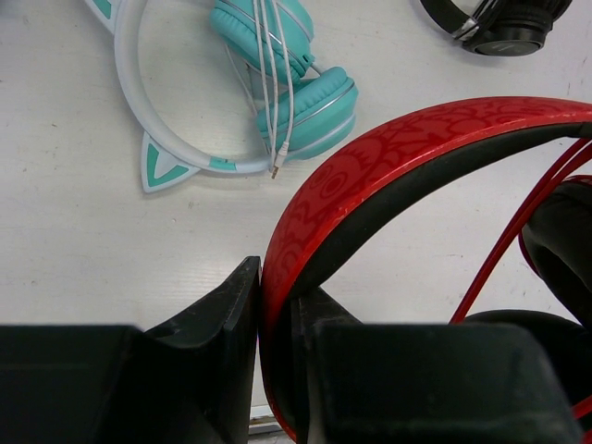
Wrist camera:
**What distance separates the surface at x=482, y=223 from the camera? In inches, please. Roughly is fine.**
17

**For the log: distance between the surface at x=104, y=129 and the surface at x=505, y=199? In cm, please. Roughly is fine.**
44

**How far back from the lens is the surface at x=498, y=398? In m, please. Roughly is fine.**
0.03

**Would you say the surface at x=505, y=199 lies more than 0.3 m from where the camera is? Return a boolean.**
True

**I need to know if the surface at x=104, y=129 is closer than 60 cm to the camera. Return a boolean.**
True

